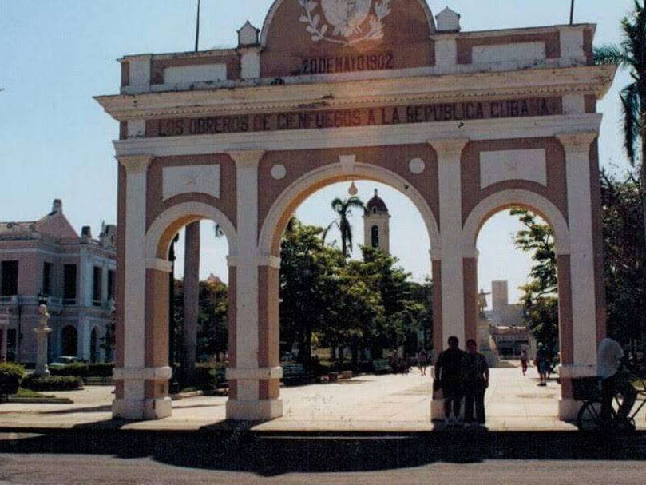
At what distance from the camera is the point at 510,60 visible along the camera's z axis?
17251mm

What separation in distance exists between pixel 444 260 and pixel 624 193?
17.3 meters

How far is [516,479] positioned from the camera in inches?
386

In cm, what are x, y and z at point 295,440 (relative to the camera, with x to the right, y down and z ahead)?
(-46, 328, 1467)

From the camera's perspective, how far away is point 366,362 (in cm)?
5380

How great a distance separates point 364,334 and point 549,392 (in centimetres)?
2422

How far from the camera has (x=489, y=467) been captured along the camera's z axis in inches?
428

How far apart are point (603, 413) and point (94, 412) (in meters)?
12.2

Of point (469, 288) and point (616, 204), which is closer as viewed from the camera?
point (469, 288)

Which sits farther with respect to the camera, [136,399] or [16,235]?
[16,235]

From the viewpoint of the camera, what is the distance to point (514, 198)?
56.1ft

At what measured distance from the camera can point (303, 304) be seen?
39.1 meters

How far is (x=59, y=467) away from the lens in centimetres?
1116

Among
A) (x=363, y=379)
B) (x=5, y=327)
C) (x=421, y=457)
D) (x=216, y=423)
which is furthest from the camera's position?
(x=5, y=327)

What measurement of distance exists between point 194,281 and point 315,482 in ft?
64.3

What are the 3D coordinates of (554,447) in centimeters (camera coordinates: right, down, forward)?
(336, 298, 1283)

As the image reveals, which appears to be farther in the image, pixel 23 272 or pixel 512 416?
pixel 23 272

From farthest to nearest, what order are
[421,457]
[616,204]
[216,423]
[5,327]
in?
1. [5,327]
2. [616,204]
3. [216,423]
4. [421,457]

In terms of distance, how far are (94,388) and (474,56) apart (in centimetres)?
2317

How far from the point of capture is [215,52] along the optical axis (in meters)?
18.4

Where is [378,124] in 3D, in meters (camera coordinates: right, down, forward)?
(1.10, -2.36, 17.67)

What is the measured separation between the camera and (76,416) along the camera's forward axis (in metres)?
18.9

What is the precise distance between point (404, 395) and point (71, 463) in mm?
15756
